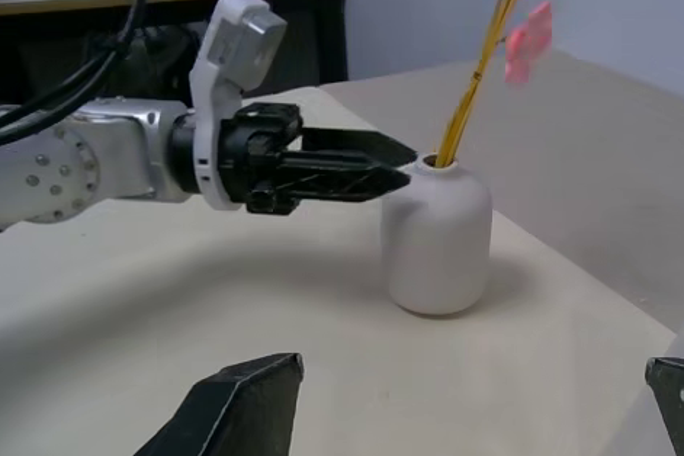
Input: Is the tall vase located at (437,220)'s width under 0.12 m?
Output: yes
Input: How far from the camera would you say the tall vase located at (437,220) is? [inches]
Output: Depth: 13.2 in.
